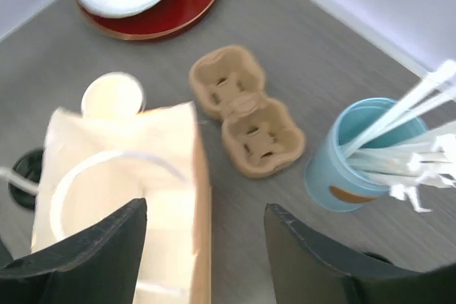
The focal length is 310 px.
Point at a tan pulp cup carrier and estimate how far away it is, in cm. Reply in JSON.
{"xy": [262, 140], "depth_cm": 48.8}
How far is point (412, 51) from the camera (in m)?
0.550
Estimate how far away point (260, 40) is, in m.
0.581
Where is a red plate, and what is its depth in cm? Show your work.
Pixel: (185, 6)
Opposite edges: (94, 25), (215, 0)
Size in the image = √((215 - 94)² + (25 - 0)²) = 124 px
Real size ≈ 23.5 cm
Distance from the camera = focal length · real size / size in the image = 310 · 23.5 / 124 = 58.8 cm
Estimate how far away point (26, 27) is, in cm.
63.5
